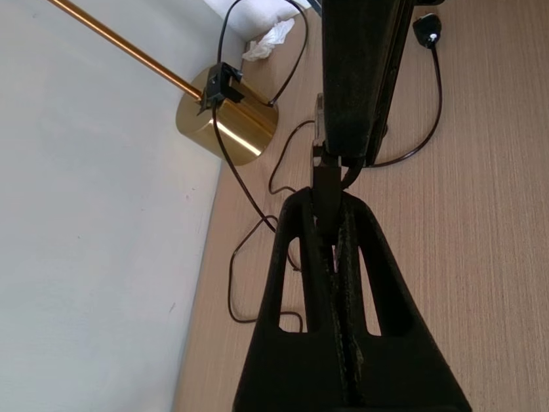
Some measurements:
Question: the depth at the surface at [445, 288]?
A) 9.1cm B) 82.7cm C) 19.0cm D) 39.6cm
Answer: D)

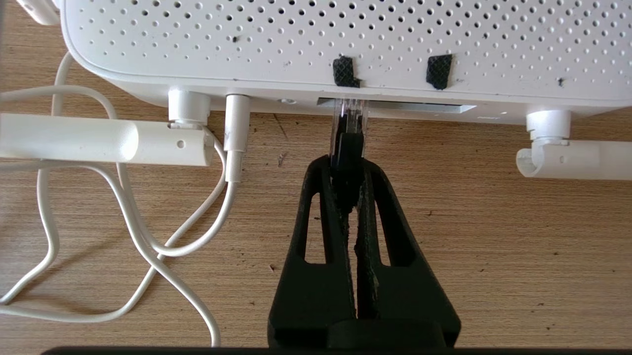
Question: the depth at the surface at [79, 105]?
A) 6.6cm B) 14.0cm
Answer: B)

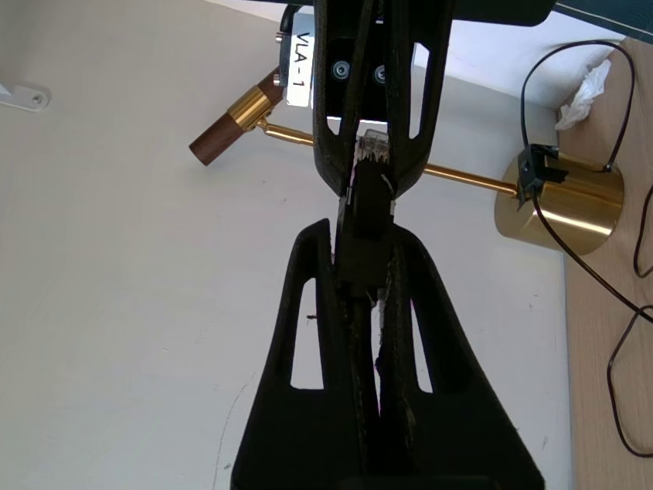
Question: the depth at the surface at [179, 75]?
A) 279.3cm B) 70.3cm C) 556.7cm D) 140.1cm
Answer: B)

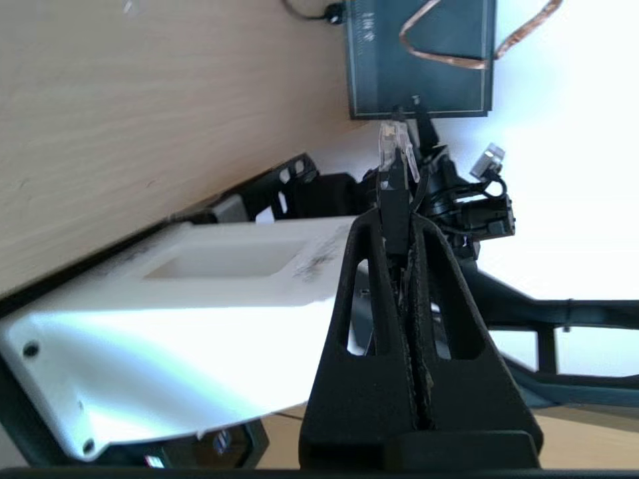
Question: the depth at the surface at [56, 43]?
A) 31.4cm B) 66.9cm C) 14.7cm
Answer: A)

